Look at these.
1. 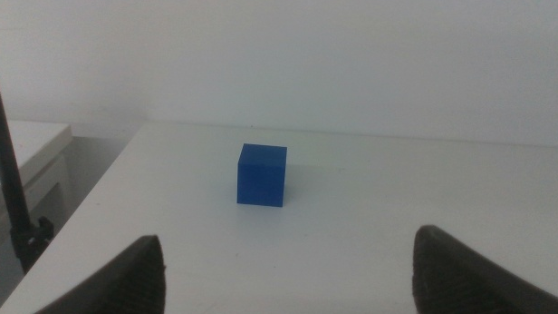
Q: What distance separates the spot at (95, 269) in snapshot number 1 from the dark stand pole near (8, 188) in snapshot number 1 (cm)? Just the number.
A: 15.9
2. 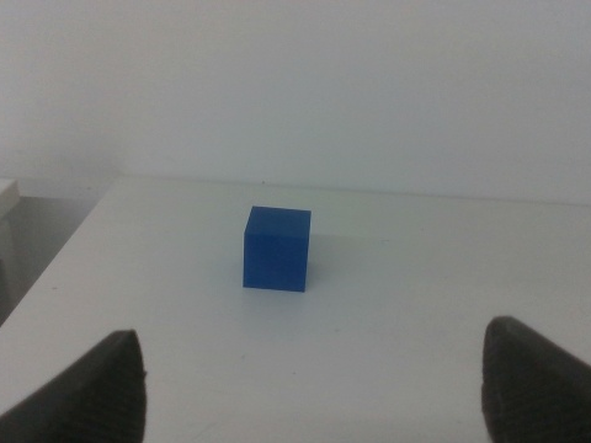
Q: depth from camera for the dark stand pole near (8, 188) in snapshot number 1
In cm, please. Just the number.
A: 43.3
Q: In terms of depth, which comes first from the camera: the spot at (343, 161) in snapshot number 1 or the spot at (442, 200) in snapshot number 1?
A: spot at (442, 200) in snapshot number 1
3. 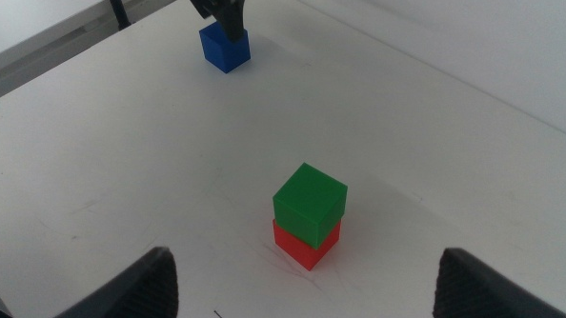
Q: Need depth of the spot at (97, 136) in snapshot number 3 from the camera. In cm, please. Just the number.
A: 58.5
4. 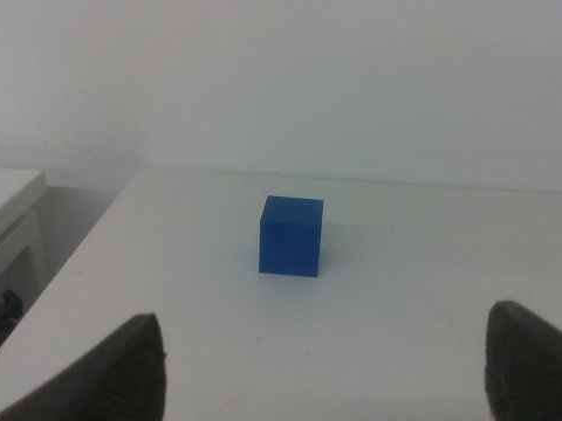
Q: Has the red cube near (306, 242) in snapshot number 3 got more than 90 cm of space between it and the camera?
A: no
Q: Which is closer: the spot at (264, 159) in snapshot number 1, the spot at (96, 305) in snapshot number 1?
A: spot at (96, 305) in snapshot number 1
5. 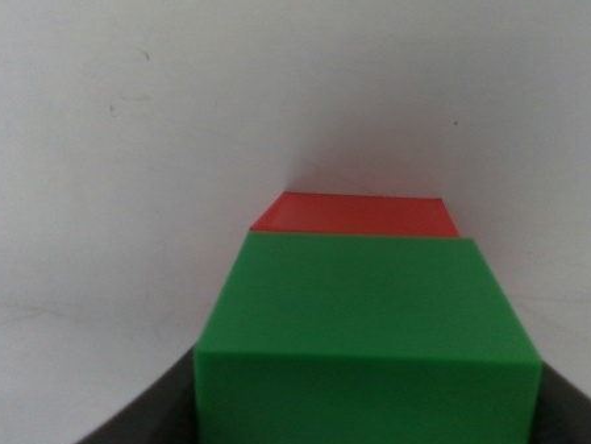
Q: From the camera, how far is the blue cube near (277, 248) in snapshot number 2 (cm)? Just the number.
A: 44.0
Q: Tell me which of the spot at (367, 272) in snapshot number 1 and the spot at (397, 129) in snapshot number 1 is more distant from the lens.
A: spot at (397, 129) in snapshot number 1
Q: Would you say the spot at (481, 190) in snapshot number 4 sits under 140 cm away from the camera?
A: yes
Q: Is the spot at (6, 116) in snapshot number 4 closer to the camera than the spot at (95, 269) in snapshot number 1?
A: no
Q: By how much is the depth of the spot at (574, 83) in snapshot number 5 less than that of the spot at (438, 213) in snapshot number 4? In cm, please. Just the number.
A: 41.1
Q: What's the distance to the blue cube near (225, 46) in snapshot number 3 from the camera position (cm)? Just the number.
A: 62.6
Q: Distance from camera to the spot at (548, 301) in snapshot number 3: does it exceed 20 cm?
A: yes
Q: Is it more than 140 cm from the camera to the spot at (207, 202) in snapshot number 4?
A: no
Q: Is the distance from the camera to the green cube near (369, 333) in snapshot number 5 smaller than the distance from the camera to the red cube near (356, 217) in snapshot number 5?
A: yes
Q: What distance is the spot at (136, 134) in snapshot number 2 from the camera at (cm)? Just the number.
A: 62.6
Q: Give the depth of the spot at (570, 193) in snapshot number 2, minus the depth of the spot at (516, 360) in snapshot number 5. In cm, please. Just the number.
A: 54.8
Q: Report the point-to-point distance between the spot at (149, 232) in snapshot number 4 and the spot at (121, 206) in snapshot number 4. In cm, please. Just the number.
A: 7.1
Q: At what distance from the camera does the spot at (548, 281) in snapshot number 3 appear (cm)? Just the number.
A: 44.3
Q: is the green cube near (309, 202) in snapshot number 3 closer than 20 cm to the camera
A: no
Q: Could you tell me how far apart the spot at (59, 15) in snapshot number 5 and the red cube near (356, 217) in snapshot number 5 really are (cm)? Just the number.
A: 10.5
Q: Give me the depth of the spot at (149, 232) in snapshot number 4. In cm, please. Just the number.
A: 52.4
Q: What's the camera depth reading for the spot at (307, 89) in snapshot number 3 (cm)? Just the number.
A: 61.8
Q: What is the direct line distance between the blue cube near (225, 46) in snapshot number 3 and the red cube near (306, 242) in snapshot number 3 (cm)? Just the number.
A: 33.8
